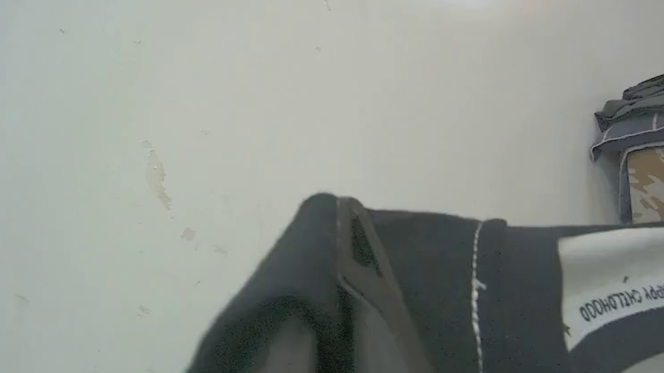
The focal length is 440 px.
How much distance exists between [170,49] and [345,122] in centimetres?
26.4

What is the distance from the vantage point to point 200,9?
580 mm

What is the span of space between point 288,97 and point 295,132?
2.01 inches

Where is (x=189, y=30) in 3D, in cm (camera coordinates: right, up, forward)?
(-18.4, 20.3, 57.1)

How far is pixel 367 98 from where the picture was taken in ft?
2.30

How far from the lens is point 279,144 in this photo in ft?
2.03

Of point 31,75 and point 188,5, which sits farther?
point 188,5

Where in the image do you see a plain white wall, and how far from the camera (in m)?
[135, 15], 0.539 m

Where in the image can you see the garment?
(521,319)

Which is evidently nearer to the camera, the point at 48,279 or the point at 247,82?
the point at 48,279

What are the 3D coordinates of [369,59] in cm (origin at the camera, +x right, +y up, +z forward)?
(6.0, 20.6, 71.1)

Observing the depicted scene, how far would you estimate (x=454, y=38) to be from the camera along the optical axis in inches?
32.11

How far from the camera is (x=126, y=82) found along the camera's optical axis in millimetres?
527

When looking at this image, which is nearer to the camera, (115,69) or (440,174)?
(115,69)

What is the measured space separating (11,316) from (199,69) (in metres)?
0.34

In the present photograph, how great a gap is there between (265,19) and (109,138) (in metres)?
0.27

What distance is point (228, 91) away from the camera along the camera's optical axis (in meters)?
0.59

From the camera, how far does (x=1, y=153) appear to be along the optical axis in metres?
0.46

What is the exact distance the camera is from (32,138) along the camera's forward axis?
0.47m
